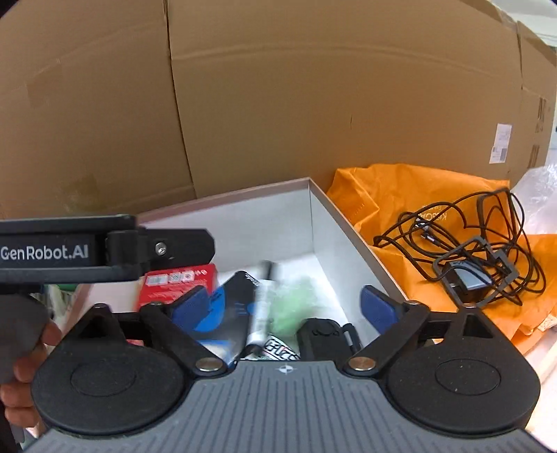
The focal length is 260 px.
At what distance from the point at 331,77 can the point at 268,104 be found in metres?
0.086

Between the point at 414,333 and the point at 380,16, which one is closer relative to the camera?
the point at 414,333

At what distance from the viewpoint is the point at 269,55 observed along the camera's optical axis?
252 mm

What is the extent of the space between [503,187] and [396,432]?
0.456m

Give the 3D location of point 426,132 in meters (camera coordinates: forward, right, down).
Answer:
(0.345, 0.219, -0.145)

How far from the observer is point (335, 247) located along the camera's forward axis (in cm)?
27.0

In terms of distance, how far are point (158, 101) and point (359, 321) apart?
323 mm

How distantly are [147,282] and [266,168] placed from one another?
0.212 meters

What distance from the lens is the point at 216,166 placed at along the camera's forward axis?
307mm

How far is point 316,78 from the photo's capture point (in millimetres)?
277

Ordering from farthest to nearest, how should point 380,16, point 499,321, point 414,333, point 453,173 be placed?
point 453,173 > point 380,16 > point 499,321 > point 414,333

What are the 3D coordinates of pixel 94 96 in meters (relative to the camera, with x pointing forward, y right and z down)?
(0.216, -0.225, -0.153)

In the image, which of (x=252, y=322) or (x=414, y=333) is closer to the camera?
(x=414, y=333)

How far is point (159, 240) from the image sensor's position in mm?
108

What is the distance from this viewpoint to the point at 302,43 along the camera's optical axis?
251 millimetres

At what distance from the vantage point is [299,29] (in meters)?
0.241

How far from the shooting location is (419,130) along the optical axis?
340 mm

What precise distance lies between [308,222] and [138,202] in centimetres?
22.9

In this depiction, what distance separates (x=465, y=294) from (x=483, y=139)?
322 millimetres

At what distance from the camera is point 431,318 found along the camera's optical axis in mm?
79

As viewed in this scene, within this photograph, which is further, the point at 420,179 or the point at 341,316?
the point at 420,179

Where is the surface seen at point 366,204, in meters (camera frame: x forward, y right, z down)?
(0.288, 0.092, -0.025)

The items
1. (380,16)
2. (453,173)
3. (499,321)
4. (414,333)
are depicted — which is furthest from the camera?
(453,173)
